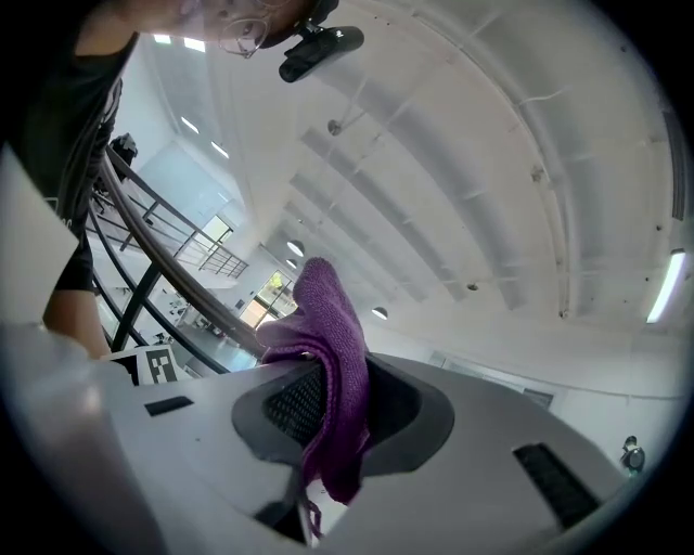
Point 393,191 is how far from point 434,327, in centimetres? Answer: 423.7
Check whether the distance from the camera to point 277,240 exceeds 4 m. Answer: yes
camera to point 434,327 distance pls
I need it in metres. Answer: 4.745
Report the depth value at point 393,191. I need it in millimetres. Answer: 3058
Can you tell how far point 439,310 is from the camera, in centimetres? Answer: 495.1
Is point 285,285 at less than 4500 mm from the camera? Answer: no
